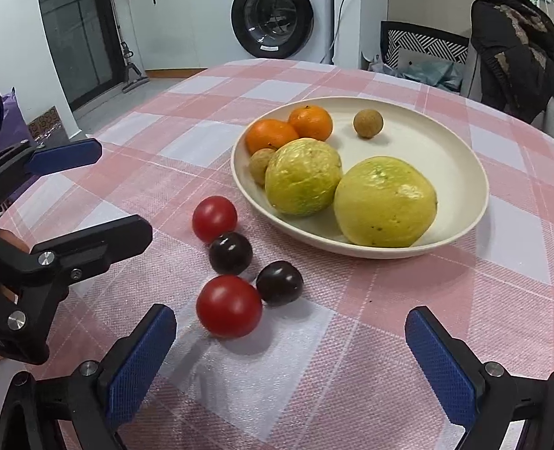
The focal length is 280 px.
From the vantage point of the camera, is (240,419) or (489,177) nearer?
(240,419)

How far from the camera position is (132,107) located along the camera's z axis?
5.474 ft

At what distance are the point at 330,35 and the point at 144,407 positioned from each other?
1.44 metres

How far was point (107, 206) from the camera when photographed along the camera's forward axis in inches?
8.61

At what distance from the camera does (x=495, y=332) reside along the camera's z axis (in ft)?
0.39

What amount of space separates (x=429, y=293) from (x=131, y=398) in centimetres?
15.5

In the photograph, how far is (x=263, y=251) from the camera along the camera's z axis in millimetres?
174

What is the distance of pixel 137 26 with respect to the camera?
5.693 feet

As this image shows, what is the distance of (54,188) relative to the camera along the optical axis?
25.5 centimetres

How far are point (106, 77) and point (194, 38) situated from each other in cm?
89.1

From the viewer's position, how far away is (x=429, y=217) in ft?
0.42

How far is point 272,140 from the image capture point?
20.4 cm

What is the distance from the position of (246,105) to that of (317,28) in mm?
1106

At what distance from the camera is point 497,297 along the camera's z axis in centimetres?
13.3

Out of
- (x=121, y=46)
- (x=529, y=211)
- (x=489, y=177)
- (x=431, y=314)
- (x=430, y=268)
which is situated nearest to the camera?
(x=431, y=314)

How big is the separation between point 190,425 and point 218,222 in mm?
114

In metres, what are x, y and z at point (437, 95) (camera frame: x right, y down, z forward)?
(0.241, -0.198, 0.342)

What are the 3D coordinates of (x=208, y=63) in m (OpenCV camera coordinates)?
(-0.478, -1.105, 1.663)

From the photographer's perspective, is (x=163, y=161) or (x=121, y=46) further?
(x=121, y=46)

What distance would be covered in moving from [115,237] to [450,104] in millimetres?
423

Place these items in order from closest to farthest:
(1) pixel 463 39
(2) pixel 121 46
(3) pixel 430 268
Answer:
(3) pixel 430 268 < (1) pixel 463 39 < (2) pixel 121 46

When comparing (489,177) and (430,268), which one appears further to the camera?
(489,177)

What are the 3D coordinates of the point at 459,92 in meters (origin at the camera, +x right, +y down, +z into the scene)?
(1.060, -0.792, 1.261)
